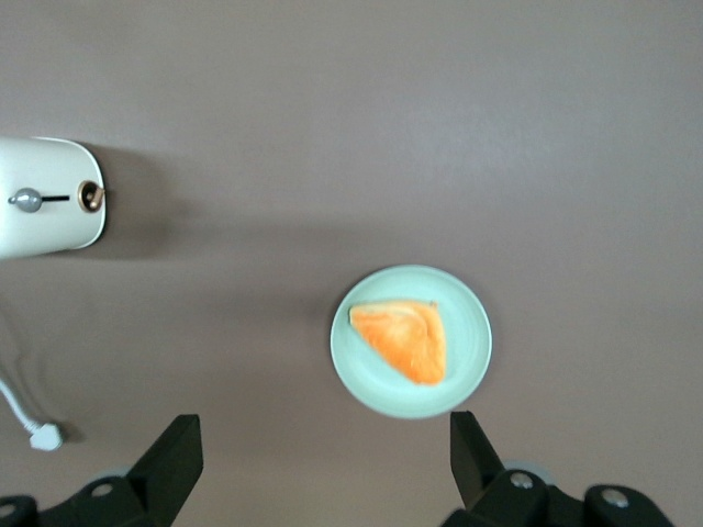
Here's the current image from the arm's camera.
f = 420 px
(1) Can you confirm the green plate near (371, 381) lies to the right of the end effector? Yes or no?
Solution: Yes
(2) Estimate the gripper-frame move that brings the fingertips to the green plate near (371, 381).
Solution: Right 1.1 inches, down 5.9 inches, forward 15.0 inches
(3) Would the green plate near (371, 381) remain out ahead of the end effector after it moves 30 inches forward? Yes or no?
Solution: No
